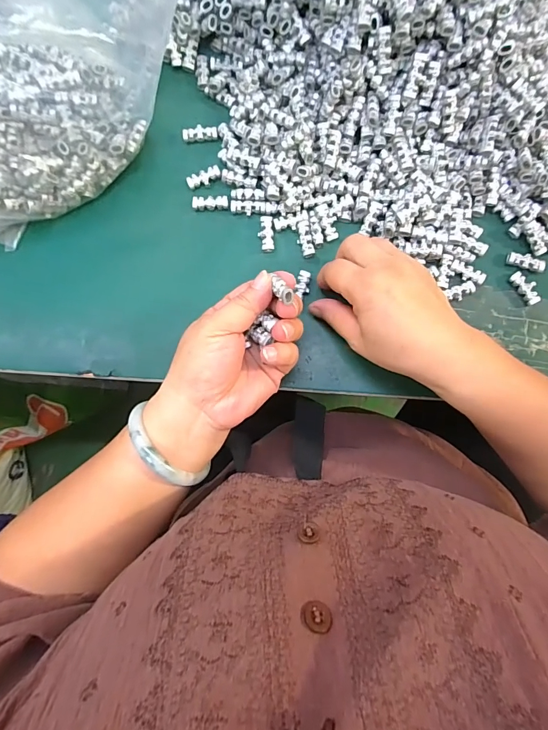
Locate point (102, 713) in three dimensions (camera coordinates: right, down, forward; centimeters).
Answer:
(-6.3, 13.0, 15.4)

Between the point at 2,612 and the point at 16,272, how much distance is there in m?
0.249

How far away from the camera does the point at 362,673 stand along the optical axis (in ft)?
0.503

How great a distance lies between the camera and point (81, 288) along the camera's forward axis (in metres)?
0.338

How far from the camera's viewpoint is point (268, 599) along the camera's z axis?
178mm

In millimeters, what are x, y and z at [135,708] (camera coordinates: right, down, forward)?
(-51, 128, 152)

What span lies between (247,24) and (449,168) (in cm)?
21.5

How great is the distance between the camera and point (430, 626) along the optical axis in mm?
162

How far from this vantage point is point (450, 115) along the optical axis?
0.972ft

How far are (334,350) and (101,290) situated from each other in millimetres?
204

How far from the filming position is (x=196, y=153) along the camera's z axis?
33.9 cm

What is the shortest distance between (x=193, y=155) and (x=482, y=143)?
0.244 metres

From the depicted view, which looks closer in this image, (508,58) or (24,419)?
(508,58)

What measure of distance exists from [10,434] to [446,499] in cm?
85.9

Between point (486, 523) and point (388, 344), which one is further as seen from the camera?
point (388, 344)

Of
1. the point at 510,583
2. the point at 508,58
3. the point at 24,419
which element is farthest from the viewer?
the point at 24,419

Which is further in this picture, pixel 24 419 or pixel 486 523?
pixel 24 419

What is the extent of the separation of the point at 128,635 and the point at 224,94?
0.395 metres

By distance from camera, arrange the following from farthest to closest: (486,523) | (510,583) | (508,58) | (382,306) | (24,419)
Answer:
(24,419) → (508,58) → (382,306) → (486,523) → (510,583)

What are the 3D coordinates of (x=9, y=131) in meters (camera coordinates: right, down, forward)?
(-0.199, -0.178, 0.301)

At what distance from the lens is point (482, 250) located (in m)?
0.311

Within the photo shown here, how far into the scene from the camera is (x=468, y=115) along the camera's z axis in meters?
0.296

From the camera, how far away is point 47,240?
34.2 cm
